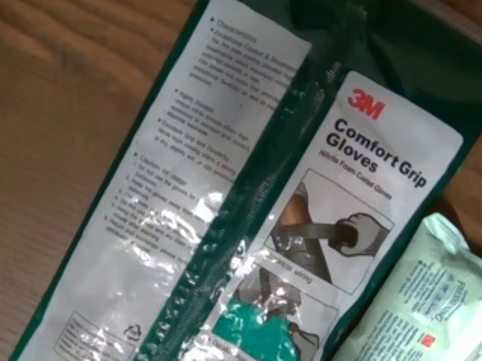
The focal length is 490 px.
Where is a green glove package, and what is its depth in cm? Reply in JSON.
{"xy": [321, 104], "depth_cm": 21.1}
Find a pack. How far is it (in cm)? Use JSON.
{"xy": [455, 328], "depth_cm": 21.2}
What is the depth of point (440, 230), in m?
0.217
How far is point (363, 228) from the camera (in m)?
0.217
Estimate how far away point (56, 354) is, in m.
0.235
